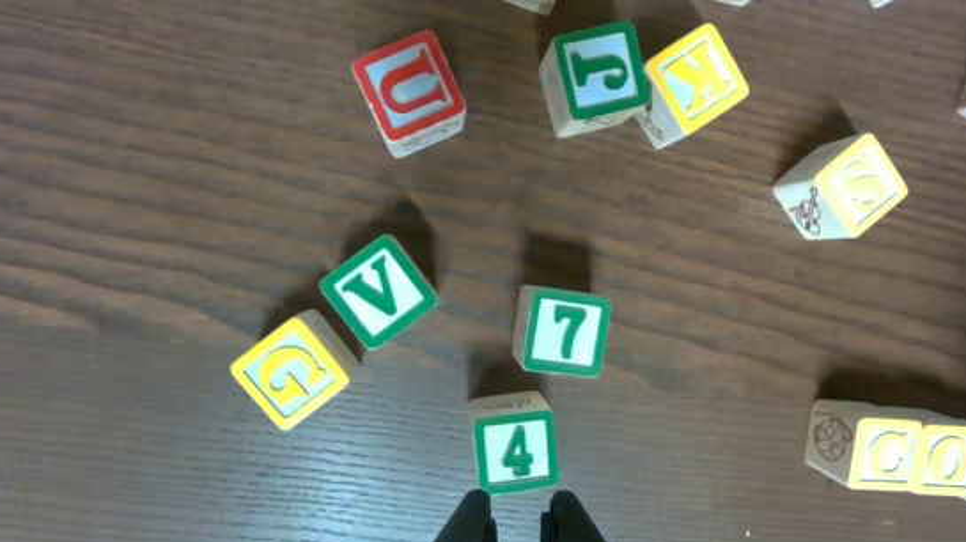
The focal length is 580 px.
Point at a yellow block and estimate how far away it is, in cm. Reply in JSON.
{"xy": [693, 71], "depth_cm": 20.6}
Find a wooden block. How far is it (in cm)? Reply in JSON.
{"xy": [406, 80], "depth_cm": 19.3}
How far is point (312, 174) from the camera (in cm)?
22.1
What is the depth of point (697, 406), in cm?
25.2
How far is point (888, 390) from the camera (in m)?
0.264
